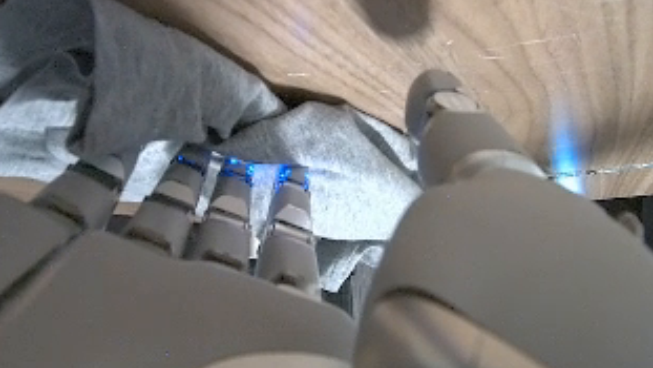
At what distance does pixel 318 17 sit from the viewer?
13.7 cm

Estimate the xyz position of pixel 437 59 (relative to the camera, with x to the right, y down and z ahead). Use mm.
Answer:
(39, -42, 172)

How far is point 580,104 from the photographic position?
237 mm

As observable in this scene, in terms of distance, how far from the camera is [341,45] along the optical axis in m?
0.15

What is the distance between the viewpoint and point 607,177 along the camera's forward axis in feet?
1.47

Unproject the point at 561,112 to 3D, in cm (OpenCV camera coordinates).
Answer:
(11.5, -3.4, 24.9)

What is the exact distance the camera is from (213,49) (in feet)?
0.46

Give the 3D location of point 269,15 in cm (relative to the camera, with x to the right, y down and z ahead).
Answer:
(-1.7, -4.6, 13.2)

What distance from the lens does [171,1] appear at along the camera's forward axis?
118 millimetres

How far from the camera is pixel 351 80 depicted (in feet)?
0.60

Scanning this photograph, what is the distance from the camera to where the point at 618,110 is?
25.1cm

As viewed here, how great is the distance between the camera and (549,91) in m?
0.22

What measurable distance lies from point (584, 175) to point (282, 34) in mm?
368
